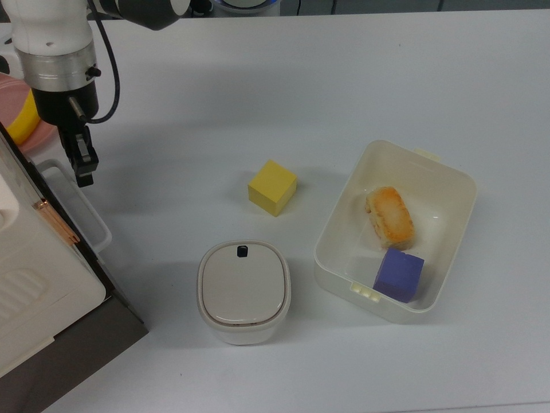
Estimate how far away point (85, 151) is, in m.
0.658
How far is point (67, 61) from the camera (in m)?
0.573
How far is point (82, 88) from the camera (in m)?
0.628
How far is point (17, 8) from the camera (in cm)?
52.2
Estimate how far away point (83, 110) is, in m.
0.633
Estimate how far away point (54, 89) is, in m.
0.590
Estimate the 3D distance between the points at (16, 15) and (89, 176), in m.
0.257
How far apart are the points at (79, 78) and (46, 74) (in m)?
0.036
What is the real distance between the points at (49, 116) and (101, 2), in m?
0.151
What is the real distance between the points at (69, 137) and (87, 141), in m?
0.024
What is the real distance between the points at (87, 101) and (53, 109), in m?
0.040
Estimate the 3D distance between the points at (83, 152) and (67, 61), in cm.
12.7
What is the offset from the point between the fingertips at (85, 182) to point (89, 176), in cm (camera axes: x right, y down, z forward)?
1.3, -0.7, -2.1
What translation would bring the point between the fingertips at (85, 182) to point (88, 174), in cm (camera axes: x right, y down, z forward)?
1.4, -1.1, -2.5
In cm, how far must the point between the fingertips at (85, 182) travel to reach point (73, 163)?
5.6
